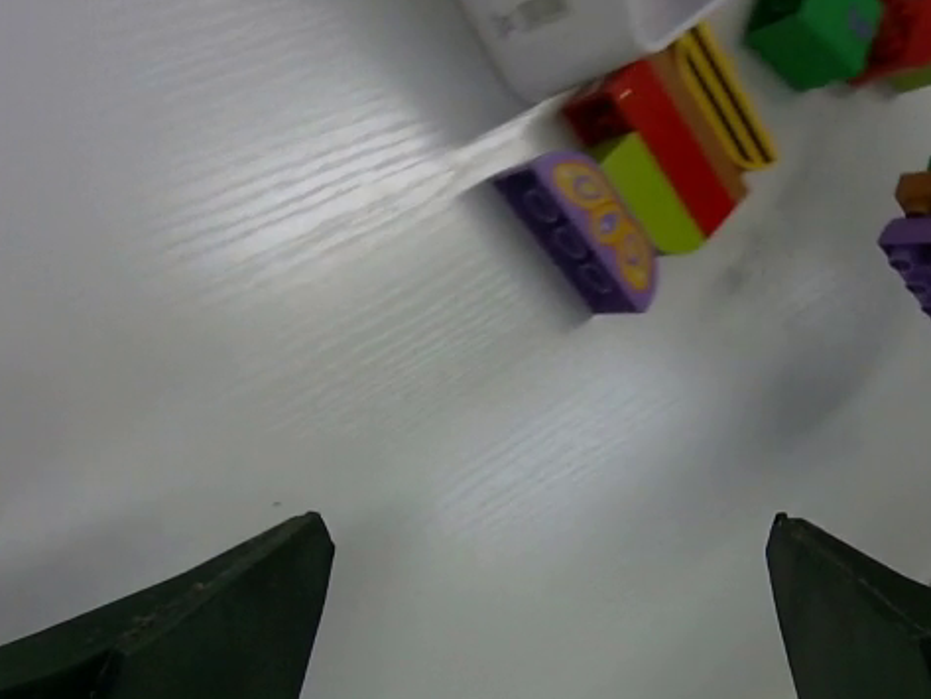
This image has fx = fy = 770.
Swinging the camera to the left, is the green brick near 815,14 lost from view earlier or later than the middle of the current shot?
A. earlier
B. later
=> A
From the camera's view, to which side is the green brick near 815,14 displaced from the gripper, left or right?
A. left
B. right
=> B
